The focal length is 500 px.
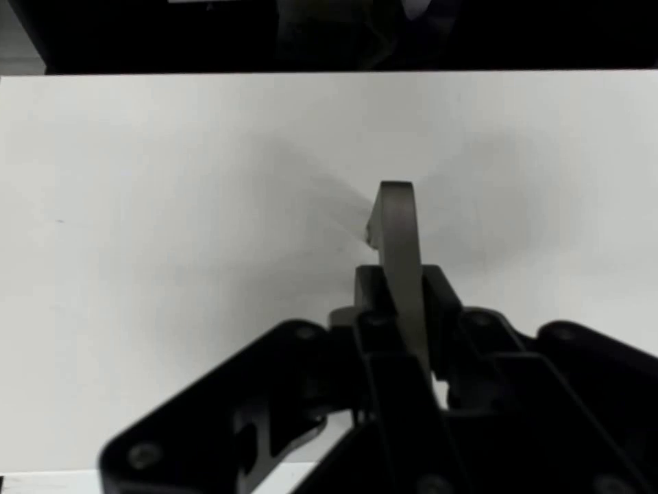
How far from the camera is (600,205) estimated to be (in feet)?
0.711

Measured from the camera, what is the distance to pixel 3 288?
0.181 metres

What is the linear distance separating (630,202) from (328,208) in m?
0.128

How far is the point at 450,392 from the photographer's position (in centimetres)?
13.7

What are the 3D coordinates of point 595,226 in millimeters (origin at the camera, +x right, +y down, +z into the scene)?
(110, -9, 212)

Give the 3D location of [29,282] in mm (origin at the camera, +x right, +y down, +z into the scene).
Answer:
(-111, 13, 182)

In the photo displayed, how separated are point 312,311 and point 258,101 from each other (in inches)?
4.02

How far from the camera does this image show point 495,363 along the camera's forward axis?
0.103 m

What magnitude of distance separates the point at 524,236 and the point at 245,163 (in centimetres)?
11.9

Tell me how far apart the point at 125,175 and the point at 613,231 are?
20.3 cm

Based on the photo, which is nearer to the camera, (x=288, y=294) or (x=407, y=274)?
(x=407, y=274)

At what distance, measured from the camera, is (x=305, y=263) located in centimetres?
19.5

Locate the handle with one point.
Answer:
(401,219)

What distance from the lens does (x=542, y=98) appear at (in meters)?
0.240

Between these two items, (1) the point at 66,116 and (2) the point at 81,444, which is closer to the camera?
(2) the point at 81,444

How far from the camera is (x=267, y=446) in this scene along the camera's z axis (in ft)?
0.352

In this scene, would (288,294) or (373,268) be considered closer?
(373,268)

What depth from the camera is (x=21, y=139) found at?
0.688ft
